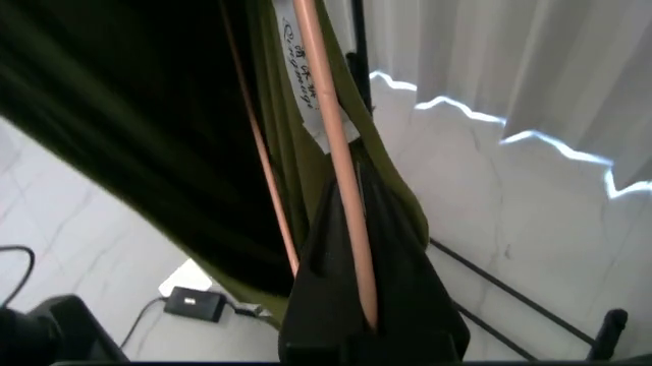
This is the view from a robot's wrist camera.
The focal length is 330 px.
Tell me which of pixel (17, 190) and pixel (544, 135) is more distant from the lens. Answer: pixel (17, 190)
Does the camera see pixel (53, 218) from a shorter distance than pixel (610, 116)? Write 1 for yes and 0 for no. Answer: 0
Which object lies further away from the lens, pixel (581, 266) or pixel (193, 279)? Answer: pixel (193, 279)
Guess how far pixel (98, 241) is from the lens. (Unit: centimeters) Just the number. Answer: 144
